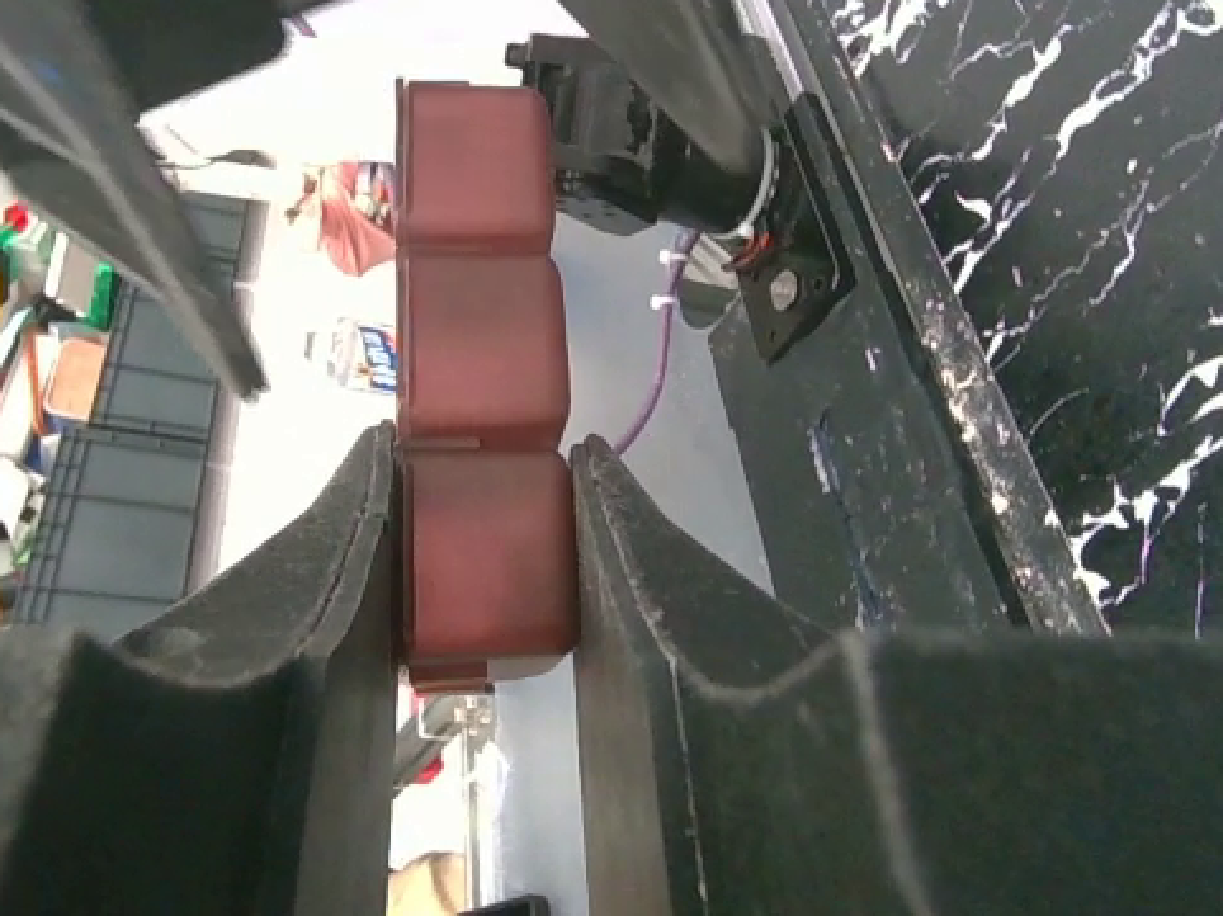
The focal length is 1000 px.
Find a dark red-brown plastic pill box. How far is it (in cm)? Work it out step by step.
Pixel: (473, 145)
Endpoints: (400, 167), (552, 170)
Apparent size = √((552 - 400)² + (170 - 167)²) = 152 px
Real size ≈ 2.2 cm
Depth = focal length × real size / apparent size = 1000 × 2.2 / 152 = 14.5 cm
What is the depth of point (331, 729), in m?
0.069
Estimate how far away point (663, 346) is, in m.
0.616
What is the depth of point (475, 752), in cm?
81.2
